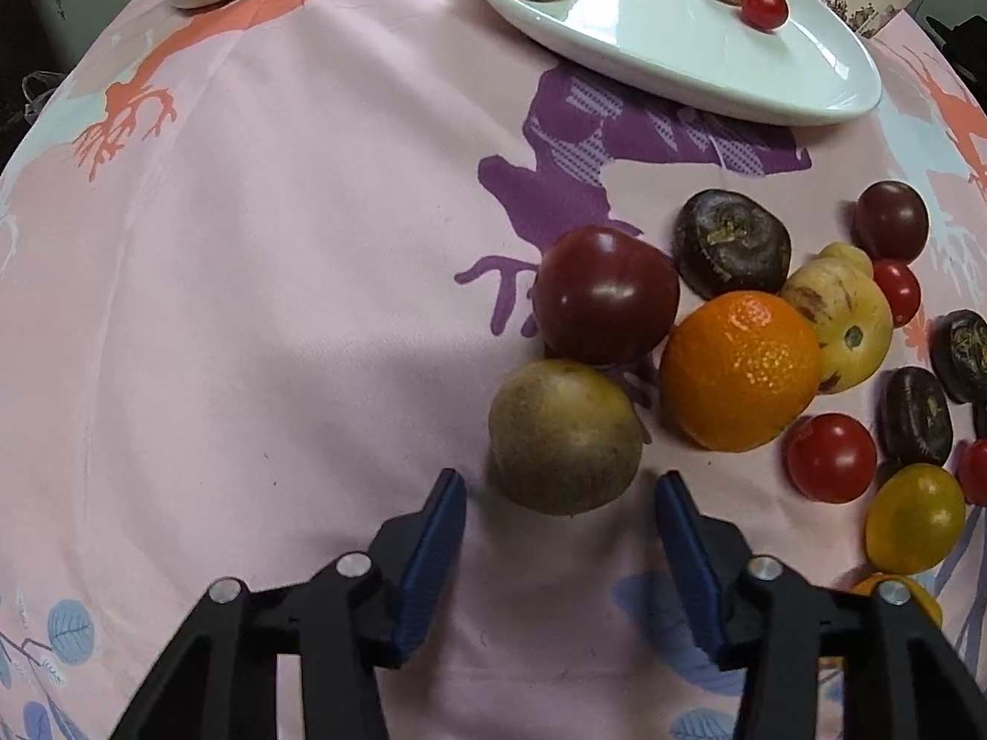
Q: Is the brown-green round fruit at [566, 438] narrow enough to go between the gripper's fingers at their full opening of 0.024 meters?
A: no
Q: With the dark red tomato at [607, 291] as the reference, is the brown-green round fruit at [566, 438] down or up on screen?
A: down
